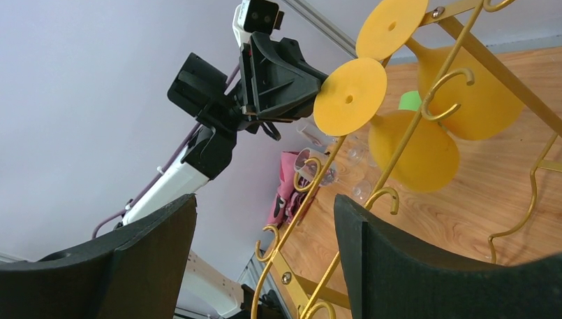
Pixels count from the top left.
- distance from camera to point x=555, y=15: 47.8 centimetres
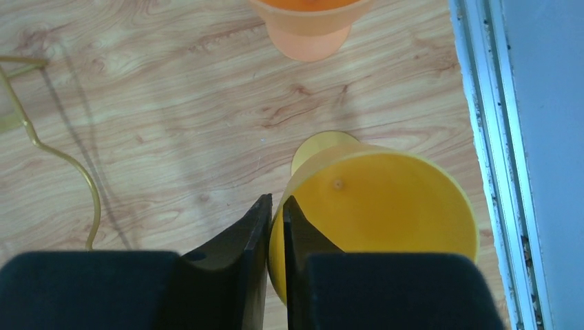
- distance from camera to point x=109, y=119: 27.9 centimetres
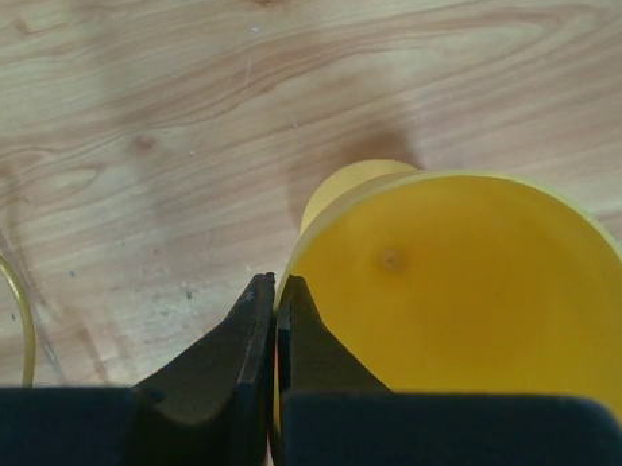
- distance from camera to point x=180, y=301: 33.1 centimetres
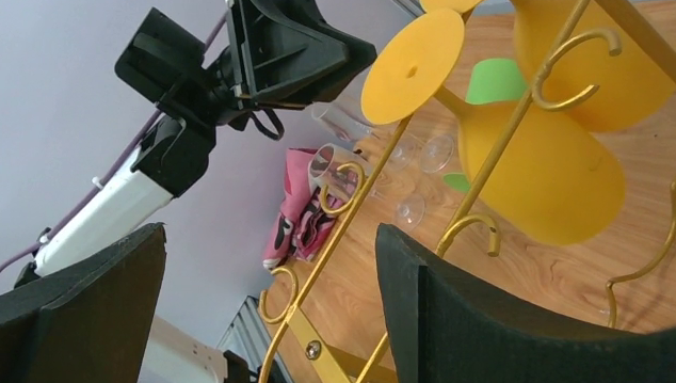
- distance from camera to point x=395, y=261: 12.4 centimetres
